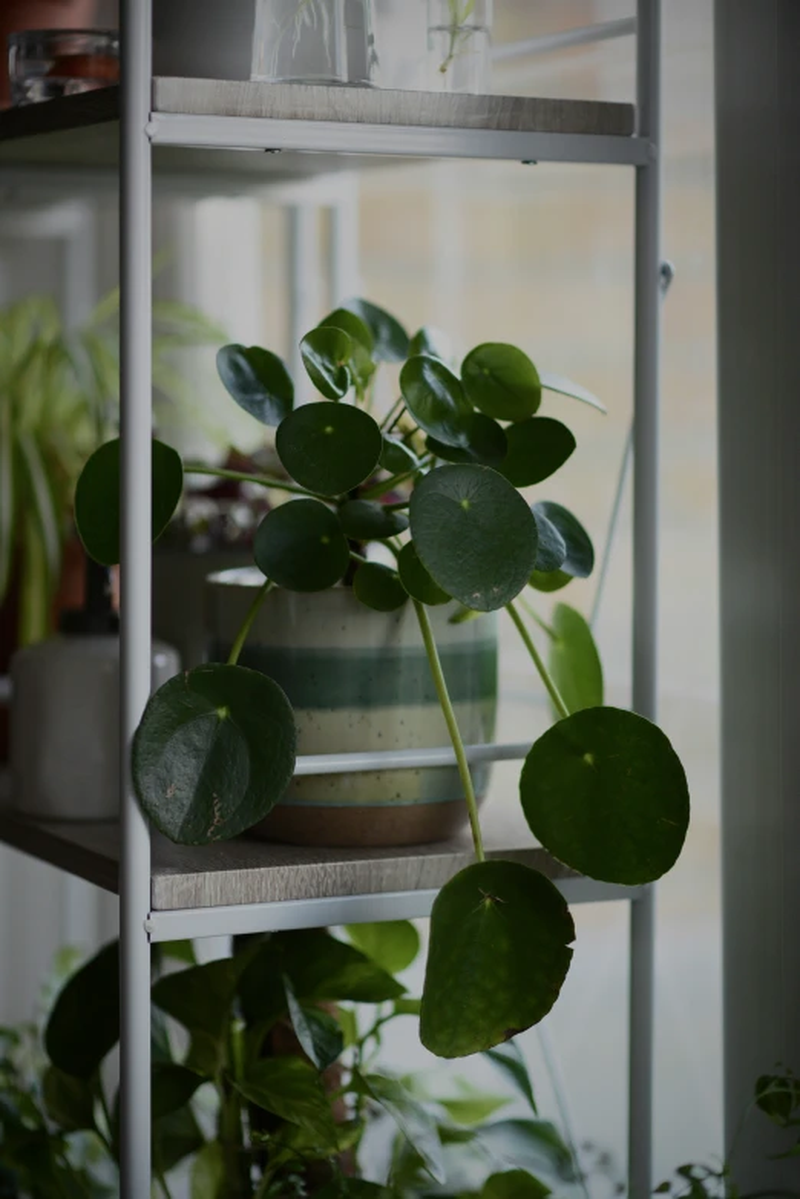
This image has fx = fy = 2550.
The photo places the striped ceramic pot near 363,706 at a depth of 4.2 feet.
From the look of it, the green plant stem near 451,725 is 4.0 feet from the camera.
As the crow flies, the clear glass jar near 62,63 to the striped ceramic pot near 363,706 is 1.3 feet.
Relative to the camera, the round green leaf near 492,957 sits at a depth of 3.9 feet.
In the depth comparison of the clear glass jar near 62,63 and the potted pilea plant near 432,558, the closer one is the potted pilea plant.
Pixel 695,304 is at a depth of 4.7 feet.
